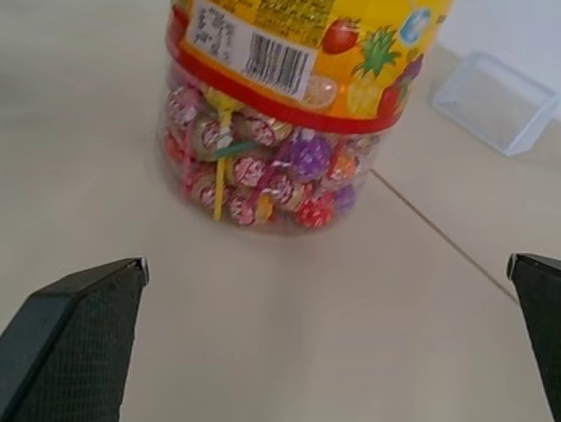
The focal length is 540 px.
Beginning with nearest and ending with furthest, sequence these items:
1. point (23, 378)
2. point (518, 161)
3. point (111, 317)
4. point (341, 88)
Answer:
1. point (23, 378)
2. point (111, 317)
3. point (341, 88)
4. point (518, 161)

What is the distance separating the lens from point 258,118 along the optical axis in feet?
0.849

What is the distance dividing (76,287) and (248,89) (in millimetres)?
186

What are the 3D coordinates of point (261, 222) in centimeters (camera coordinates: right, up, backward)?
(-1.0, -0.6, -29.2)

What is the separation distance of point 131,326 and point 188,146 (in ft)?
0.630

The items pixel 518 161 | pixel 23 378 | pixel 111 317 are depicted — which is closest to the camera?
pixel 23 378

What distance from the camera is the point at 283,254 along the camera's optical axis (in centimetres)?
28.6

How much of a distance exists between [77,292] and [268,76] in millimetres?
185

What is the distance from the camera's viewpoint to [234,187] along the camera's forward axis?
0.282 m

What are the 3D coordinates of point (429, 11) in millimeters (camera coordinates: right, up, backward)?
(66, 88, -237)

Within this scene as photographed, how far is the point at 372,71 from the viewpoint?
0.245m

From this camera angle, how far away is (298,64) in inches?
9.41

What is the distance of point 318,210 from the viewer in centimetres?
28.9

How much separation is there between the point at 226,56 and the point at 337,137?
2.53 inches

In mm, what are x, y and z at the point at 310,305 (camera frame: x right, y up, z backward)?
(15, -47, -262)

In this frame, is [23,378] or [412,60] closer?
[23,378]

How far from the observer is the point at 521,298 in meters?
0.099

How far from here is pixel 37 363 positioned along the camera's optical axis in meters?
0.063

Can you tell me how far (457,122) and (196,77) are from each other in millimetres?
355

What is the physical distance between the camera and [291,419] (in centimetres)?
20.2

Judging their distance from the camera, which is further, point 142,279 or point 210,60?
point 210,60

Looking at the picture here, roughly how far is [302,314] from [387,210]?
12.6cm

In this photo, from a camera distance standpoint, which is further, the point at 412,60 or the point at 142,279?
the point at 412,60
